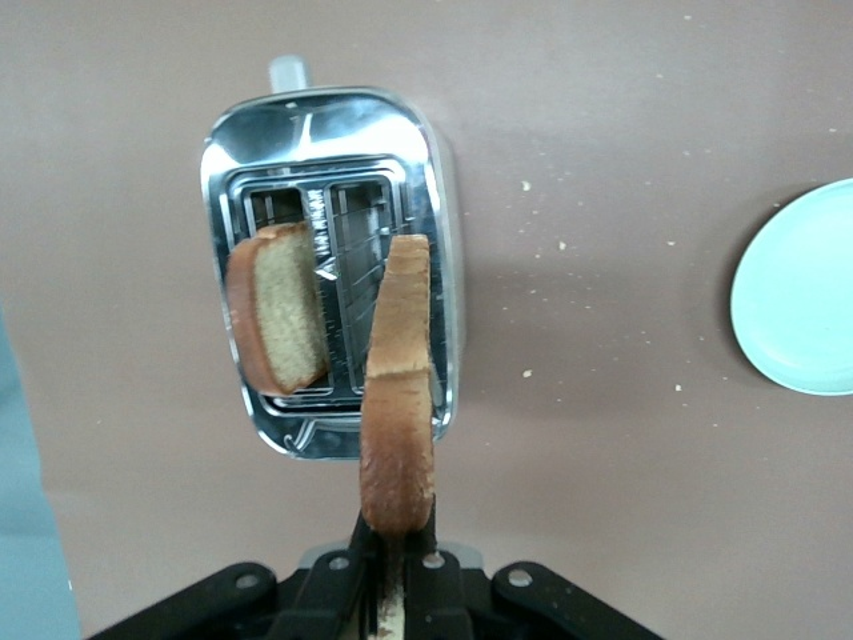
Please estimate the real-world length of the bread slice at 271,286, taking its longest visible dimension.
approximately 10.4 cm
Kindly provide the distance between the bread slice at 271,286 and the blue plate at 792,290.
approximately 45.4 cm
At what distance from the camera does the blue plate at 792,290 appear?
approximately 46.7 cm
